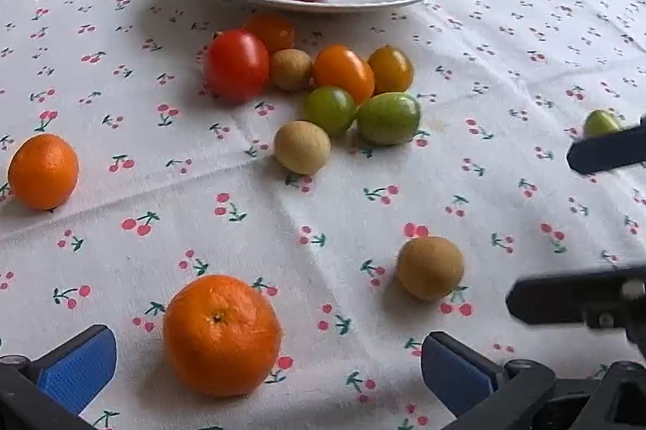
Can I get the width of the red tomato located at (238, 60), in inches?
Roughly 1.4 in
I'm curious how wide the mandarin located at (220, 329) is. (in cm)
Roughly 4.1 cm
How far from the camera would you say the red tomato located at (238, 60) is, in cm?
Roughly 25.1 cm
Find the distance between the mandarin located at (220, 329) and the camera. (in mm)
Roughly 154 mm
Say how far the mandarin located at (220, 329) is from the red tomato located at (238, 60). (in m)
Roughly 0.157 m
